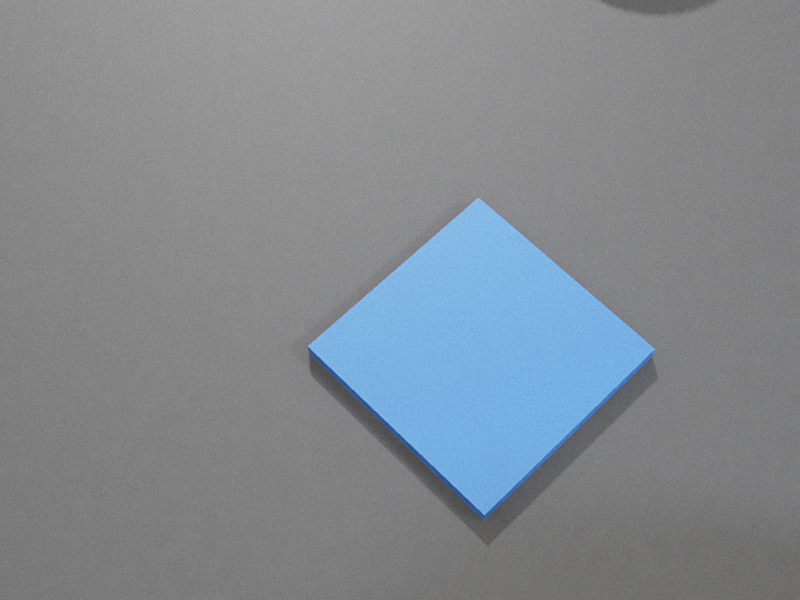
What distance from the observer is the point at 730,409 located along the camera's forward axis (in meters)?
0.307

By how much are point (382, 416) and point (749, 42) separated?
0.136m

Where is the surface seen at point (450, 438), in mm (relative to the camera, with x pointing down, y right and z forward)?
(30, 11, 300)

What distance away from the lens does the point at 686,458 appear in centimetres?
30.2

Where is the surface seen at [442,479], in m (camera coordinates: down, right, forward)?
(0.038, 0.009, 0.299)

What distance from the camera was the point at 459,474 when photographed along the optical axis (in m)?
0.296

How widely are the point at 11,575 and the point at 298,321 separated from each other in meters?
0.082

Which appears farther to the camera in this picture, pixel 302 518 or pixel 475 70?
pixel 475 70

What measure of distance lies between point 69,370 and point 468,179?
0.335 ft

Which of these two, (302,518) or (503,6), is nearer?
(302,518)

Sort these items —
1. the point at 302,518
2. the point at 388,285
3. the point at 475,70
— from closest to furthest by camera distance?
the point at 302,518 → the point at 388,285 → the point at 475,70

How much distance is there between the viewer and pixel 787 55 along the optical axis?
0.349 m

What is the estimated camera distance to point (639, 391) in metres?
0.309

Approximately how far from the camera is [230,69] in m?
0.347

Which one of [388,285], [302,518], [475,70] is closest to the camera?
[302,518]

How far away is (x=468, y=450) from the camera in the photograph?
299 mm

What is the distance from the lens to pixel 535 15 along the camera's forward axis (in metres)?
0.354

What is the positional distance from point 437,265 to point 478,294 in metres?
0.012

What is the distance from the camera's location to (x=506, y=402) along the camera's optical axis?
0.304 metres

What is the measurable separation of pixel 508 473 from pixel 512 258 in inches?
2.02

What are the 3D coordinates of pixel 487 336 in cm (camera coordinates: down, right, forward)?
(0.8, 1.9, 31.1)
